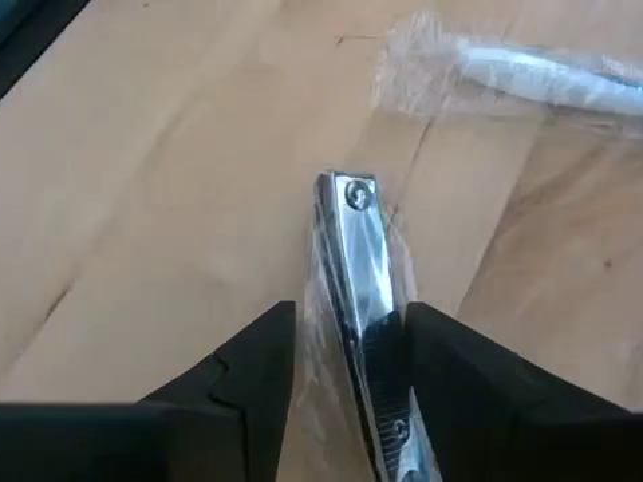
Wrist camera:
The depth of the plastic-wrapped silver metal nail clipper at pixel x=362, y=289 is 0.097 m.
The camera depth at pixel x=103, y=169 is 0.117 m.
As far as I can tell, pixel x=192, y=205 is 0.114 m from the camera.
The depth of pixel x=118, y=327 is 0.105 m.
Taking depth into account, pixel x=192, y=205 and the plastic-wrapped silver metal nail clipper at pixel x=362, y=289 are 0.050 m apart.
Along the camera's viewing axis, pixel x=117, y=435 is 0.034 m out.
The camera is separated from pixel x=2, y=263 by 0.110 m.
